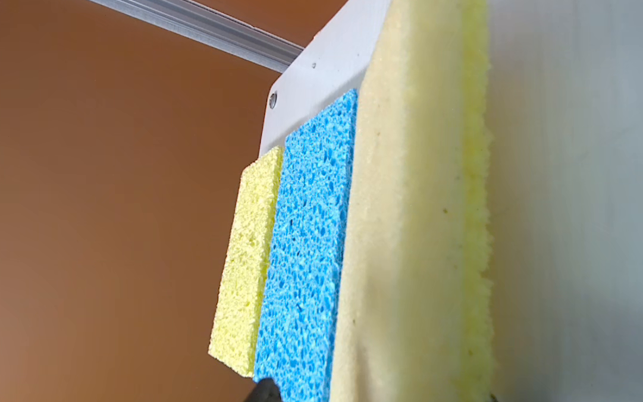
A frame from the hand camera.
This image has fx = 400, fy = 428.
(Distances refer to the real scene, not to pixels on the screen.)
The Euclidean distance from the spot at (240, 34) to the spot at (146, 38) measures 14.4 cm.
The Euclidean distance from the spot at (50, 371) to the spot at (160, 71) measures 43.5 cm.
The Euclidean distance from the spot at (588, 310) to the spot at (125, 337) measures 69.7 cm.
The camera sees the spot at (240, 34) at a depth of 69.3 cm.
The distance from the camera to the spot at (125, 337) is 66.2 cm.
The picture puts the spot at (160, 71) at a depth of 66.8 cm.
